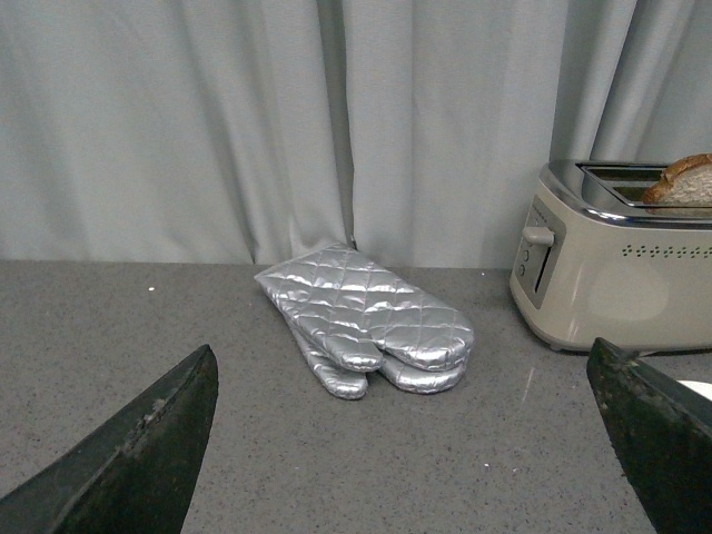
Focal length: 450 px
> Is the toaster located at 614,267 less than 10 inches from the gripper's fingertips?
nope
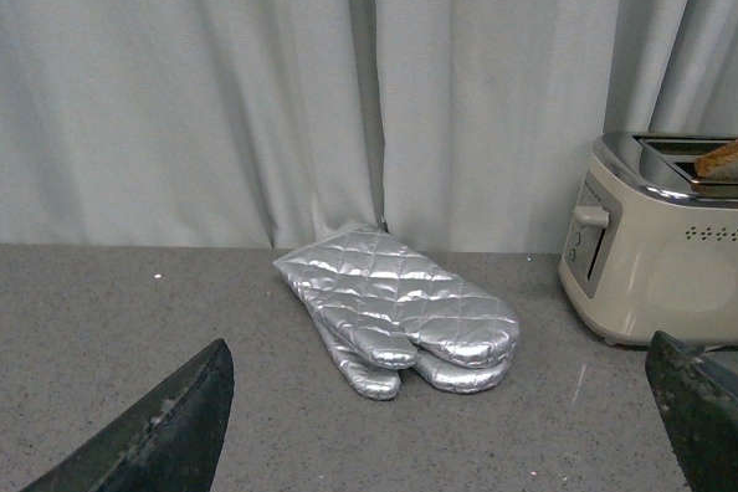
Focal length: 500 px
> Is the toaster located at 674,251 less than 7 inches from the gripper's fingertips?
nope
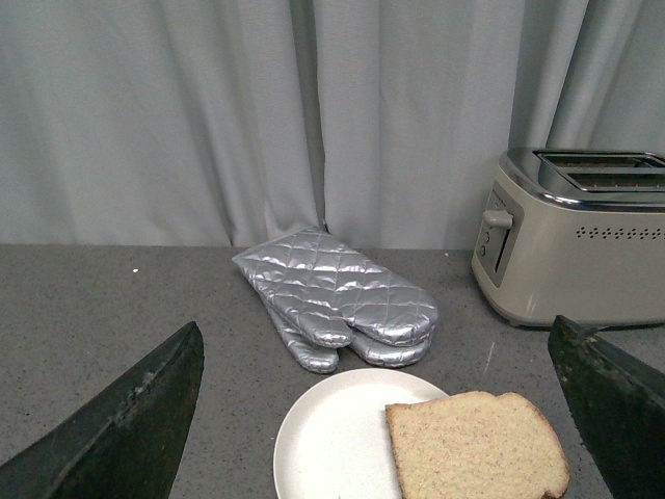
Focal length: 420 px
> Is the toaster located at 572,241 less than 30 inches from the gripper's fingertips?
yep
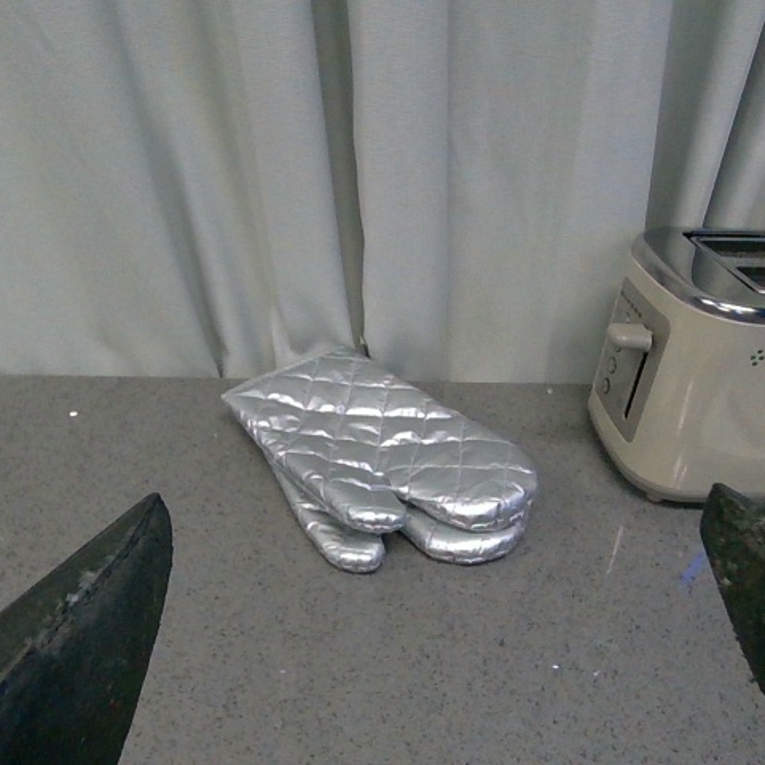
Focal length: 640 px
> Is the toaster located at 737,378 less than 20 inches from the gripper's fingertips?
yep
